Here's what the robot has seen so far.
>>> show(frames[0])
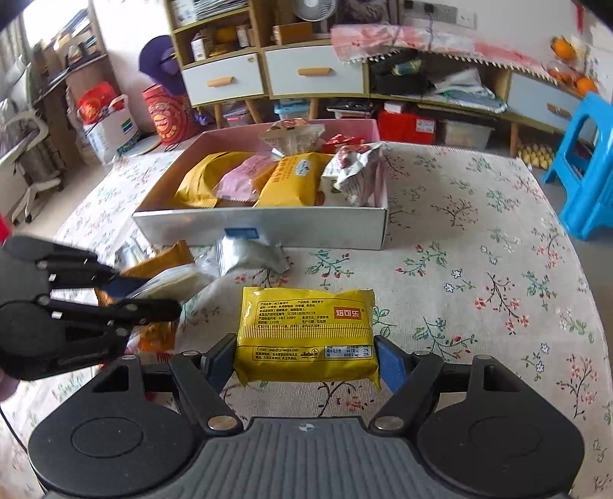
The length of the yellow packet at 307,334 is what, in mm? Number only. 65
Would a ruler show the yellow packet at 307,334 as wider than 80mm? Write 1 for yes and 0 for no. 0
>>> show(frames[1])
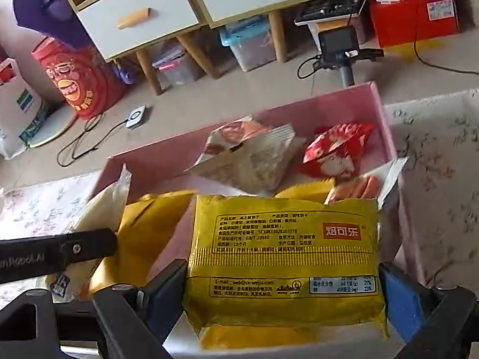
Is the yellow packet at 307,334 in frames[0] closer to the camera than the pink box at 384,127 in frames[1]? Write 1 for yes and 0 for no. 1
